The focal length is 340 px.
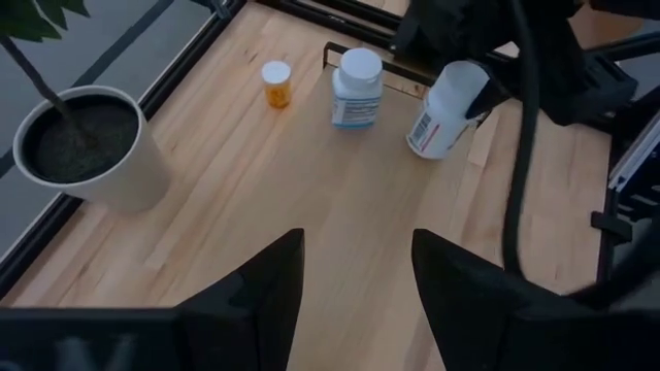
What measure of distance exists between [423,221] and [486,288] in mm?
281

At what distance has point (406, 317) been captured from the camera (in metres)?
0.30

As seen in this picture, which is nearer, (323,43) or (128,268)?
(128,268)

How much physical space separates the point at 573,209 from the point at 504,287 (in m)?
0.57

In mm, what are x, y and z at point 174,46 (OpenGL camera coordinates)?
(-782, 705, -1646)

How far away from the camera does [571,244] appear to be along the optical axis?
50.0 cm

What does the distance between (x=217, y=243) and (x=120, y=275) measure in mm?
130

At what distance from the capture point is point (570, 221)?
515mm

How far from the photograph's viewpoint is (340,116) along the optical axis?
0.36 m

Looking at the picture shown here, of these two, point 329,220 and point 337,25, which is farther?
point 337,25

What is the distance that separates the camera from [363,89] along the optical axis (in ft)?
1.04

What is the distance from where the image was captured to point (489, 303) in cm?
6.5

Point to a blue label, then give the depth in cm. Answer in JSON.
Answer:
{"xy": [356, 88], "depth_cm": 31.9}

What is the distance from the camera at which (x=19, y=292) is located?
42.4cm

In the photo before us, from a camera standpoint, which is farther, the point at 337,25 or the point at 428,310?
the point at 337,25

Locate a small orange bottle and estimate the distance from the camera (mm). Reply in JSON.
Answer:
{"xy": [274, 83], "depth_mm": 505}

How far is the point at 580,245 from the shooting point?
19.69 inches

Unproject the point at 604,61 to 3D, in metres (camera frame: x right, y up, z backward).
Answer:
(0.166, 0.078, -0.201)

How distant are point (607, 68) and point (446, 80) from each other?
0.11 metres
